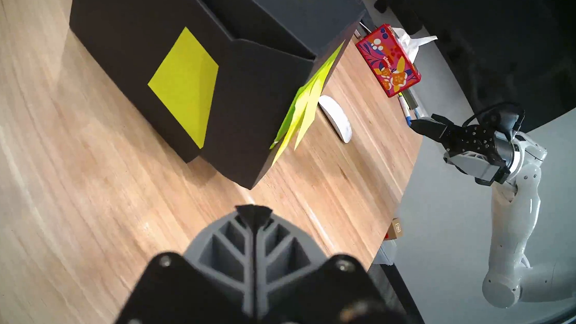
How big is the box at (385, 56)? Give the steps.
Actual size ≈ 22.2 cm
Edge pixels: (371, 33), (405, 88)
Apparent size = √((405 - 371)² + (88 - 33)²) = 65 px
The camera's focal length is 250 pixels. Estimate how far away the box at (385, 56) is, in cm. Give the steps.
Depth = focal length × actual size / apparent size = 250 × 22.2 / 65 = 85.4 cm
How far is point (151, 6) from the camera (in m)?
0.18
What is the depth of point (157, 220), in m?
0.24
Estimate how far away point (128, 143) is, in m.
0.25
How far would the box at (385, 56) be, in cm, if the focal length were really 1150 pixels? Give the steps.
Depth = focal length × actual size / apparent size = 1150 × 22.2 / 65 = 392.8 cm
